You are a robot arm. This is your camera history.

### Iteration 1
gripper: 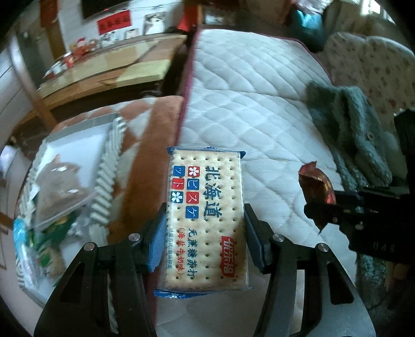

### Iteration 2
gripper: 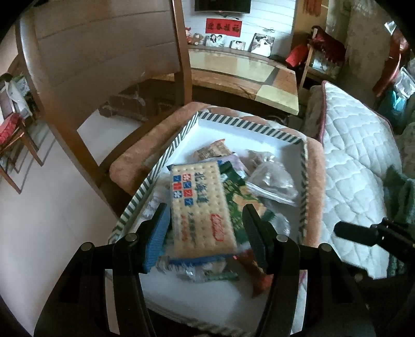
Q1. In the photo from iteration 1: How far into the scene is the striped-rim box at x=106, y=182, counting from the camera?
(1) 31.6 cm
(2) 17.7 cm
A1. 2

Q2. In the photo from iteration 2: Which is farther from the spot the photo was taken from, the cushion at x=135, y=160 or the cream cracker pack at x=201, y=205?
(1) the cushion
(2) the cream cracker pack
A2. 1

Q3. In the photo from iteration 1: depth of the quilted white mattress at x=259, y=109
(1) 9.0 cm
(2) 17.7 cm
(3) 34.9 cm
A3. 3

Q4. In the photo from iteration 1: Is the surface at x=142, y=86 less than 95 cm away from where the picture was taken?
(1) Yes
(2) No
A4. 1

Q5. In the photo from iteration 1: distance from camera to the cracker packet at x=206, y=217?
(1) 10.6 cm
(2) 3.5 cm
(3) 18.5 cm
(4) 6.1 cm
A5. 1

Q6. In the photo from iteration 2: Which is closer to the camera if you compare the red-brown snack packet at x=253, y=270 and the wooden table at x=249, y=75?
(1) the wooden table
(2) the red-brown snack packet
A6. 2

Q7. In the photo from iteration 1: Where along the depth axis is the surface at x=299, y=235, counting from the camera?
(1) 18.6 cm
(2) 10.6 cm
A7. 1

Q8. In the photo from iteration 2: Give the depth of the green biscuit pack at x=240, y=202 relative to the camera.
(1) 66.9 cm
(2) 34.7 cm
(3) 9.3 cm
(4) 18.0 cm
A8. 4

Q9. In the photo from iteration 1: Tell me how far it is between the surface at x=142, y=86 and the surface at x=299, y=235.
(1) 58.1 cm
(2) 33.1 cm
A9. 1

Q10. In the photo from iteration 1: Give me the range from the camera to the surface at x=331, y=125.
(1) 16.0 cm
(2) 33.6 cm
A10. 2

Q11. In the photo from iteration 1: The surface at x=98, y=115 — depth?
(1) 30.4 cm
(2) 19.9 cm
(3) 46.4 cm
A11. 1

